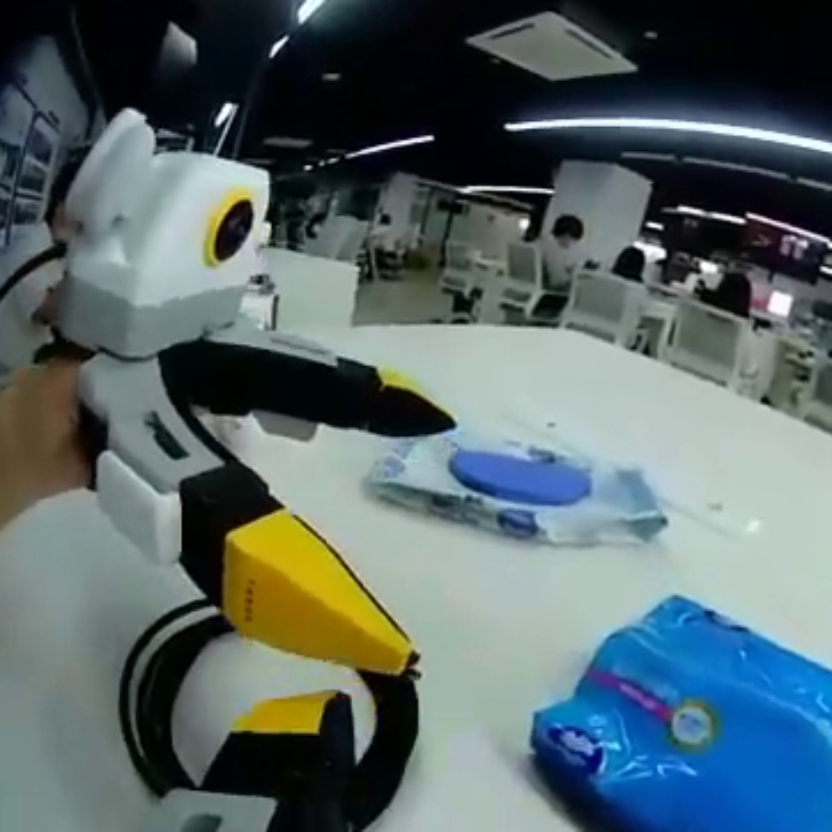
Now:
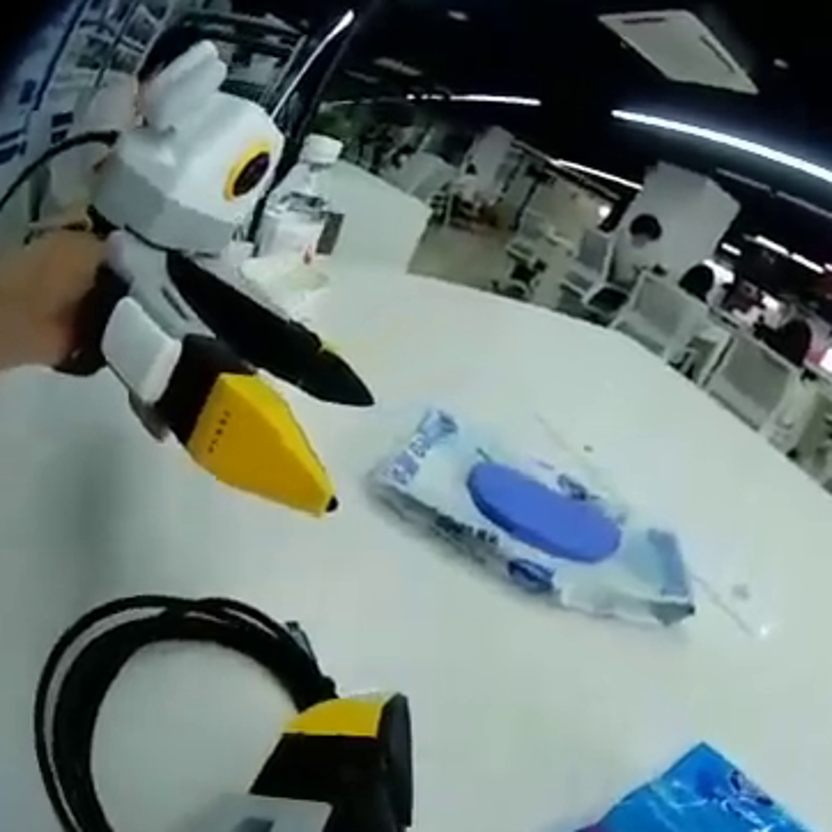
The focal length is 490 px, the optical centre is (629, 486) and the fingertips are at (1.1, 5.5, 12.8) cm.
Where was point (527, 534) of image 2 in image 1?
[508, 493]
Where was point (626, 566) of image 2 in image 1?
[600, 501]
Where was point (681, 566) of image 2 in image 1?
[648, 491]
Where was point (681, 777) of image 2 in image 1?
[659, 616]
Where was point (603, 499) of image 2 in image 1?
[570, 458]
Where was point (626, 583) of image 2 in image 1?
[602, 513]
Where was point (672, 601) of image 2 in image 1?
[643, 516]
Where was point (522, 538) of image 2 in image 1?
[504, 497]
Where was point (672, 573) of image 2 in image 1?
[641, 498]
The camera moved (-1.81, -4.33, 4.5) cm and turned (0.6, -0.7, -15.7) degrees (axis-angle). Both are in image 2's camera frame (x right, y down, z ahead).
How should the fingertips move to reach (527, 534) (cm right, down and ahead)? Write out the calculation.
In image 1: (508, 493)
Lens distortion: small
Corrected for the turn = (508, 493) rotated by (-0.6, 0.7, 15.7) degrees = (516, 466)
Parallax in y = 466 - 534 = -68 px
Pixels from centre = 466 - 486 = -20 px
Depth = (focal length * move down - pixels from centre * move ahead) / parallax = (490 * (-4.33) - (-20) * 4.5) / (-68) = (-2121.7 - (-90)) / (-68) = -2031.7 / (-68) = 29.9 cm
Right of the camera = (x - centre x) * depth / focal length = (527 - 629) * 29.9 / 490 = -6.2 cm
Down from the camera = (y - centre y) * depth / focal length = (534 - 486) * 29.9 / 490 = 2.9 cm
From the fingertips = (right, down, depth) - fingertips = (-6.2, 2.9, 29.9) - (1.1, 5.5, 12.8) = (-7.3, -2.6, 17.1) cm
Between the fingers? no
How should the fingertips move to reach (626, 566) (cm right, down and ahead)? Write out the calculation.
In image 1: (600, 501)
Lens distortion: small
Corrected for the turn = (600, 501) rotated by (-0.6, 0.7, 15.7) degrees = (602, 498)
Parallax in y = 498 - 566 = -68 px
Pixels from centre = 498 - 486 = 12 px
Depth = (focal length * move down - pixels from centre * move ahead) / parallax = (490 * (-4.33) - 12 * 4.5) / (-68) = (-2121.7 - 54) / (-68) = -2175.7 / (-68) = 32.0 cm
Right of the camera = (x - centre x) * depth / focal length = (626 - 629) * 32.0 / 490 = -0.2 cm
Down from the camera = (y - centre y) * depth / focal length = (566 - 486) * 32.0 / 490 = 5.2 cm
From the fingertips = (right, down, depth) - fingertips = (-0.2, 5.2, 32.0) - (1.1, 5.5, 12.8) = (-1.3, -0.3, 19.2) cm
Between the fingers? no
